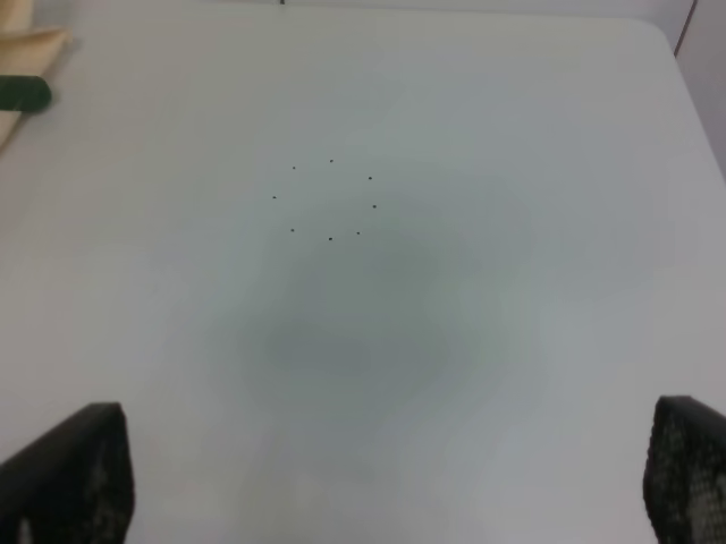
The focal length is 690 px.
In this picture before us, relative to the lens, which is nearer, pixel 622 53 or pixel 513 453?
pixel 513 453

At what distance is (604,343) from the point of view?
41.5 centimetres

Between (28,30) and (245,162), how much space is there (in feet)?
0.803

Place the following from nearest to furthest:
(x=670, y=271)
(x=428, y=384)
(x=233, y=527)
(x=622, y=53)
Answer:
1. (x=233, y=527)
2. (x=428, y=384)
3. (x=670, y=271)
4. (x=622, y=53)

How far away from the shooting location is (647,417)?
1.258 feet

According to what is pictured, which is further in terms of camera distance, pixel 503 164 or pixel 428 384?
pixel 503 164

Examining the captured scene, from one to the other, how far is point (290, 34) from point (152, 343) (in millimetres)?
340

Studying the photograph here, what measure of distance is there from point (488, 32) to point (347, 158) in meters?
0.226

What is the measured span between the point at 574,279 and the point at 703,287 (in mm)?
83

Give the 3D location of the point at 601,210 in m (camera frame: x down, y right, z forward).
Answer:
(-0.045, 0.167, 0.492)

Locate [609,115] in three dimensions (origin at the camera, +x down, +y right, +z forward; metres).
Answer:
(-0.129, 0.199, 0.567)

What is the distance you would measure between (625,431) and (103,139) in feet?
1.314

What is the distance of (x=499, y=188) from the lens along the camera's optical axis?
0.501 m

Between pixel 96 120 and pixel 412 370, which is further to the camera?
pixel 96 120

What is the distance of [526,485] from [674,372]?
121 millimetres

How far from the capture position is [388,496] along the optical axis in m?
0.345

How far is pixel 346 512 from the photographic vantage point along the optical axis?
33.8 centimetres

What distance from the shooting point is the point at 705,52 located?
2.157 ft

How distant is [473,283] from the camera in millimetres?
440

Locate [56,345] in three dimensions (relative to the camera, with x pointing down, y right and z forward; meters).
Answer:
(0.040, -0.173, 0.391)

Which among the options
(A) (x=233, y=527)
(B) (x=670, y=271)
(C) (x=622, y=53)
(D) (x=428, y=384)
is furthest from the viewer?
(C) (x=622, y=53)

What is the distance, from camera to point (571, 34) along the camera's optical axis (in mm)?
647

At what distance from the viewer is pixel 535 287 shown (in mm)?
441
